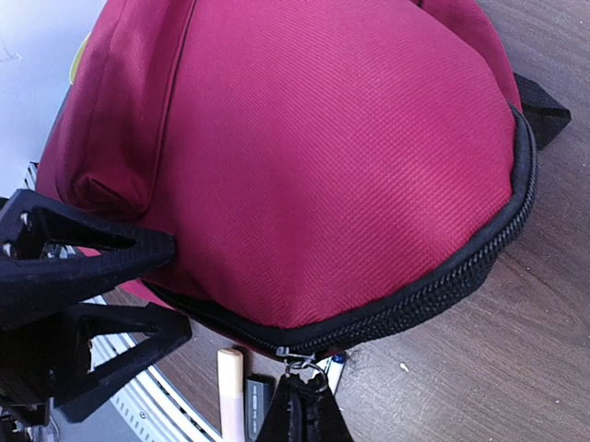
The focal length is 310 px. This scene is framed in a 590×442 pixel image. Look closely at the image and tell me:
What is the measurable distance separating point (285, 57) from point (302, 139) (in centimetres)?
3.2

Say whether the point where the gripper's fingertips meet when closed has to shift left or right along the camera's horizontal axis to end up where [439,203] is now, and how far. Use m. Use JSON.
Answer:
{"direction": "right", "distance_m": 0.033}

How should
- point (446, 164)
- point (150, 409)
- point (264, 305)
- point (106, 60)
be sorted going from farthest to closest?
point (150, 409) > point (106, 60) > point (264, 305) > point (446, 164)

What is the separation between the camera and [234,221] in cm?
10.3

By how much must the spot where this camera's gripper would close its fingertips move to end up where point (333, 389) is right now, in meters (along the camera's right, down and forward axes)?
(0.025, 0.082, 0.131)

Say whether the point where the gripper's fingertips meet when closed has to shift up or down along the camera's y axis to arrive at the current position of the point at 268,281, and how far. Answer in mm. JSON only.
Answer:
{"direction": "up", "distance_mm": 35}

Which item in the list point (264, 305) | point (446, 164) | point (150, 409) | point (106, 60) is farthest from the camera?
point (150, 409)

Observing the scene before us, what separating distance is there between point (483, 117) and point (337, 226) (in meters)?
0.053

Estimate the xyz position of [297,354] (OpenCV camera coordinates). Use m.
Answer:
(-0.001, 0.038, 0.082)

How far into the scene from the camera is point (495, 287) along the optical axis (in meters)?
0.190

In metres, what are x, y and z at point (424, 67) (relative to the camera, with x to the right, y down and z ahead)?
(0.037, -0.045, 0.080)

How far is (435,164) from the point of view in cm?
7.4

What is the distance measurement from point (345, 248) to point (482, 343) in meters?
0.180

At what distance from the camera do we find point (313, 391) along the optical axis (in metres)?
0.078

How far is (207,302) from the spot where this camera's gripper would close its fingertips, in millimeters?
47

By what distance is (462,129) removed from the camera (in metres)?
0.075

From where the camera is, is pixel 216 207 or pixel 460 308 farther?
pixel 460 308

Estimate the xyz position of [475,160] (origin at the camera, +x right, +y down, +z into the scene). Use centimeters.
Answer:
(4.6, -1.5, 7.2)

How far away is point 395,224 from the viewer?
0.253 feet

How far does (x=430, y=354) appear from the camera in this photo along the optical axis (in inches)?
7.97

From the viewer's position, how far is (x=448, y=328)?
0.200m

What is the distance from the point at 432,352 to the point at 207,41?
0.788 ft

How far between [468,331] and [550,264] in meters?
0.079

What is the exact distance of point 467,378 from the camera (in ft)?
0.619

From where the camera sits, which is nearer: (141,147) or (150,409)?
(141,147)

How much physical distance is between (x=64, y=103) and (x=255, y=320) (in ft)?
2.316
